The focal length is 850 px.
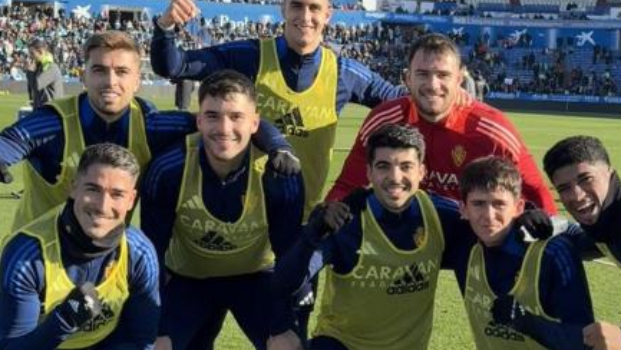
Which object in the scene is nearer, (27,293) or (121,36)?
(27,293)

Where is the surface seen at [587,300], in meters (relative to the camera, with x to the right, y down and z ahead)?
(1.19, 0.54, 3.64)

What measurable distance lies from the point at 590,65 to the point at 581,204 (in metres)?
50.4

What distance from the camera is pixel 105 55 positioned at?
14.0 ft

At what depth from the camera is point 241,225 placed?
4341 millimetres

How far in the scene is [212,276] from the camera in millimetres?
4559

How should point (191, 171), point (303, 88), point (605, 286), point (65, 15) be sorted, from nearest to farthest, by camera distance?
point (191, 171)
point (303, 88)
point (605, 286)
point (65, 15)

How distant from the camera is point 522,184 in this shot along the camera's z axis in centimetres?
427

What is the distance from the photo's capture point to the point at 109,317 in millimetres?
3853

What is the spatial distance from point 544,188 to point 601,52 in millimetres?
50387

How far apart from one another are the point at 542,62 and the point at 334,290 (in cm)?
4999

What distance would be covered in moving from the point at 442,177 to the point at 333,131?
1.02 metres

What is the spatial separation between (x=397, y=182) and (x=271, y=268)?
107 cm

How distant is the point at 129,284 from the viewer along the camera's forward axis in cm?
383

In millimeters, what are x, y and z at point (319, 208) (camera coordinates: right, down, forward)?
(39, 150, 3801)

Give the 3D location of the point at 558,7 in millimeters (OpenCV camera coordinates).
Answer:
(17009, -11454, 57737)

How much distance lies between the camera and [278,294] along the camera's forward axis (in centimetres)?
405

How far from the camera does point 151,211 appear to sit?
433 cm

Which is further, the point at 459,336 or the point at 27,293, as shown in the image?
the point at 459,336

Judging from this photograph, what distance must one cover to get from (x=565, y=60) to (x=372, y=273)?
50542 mm

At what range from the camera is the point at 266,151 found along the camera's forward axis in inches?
166

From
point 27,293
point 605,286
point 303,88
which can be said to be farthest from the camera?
point 605,286
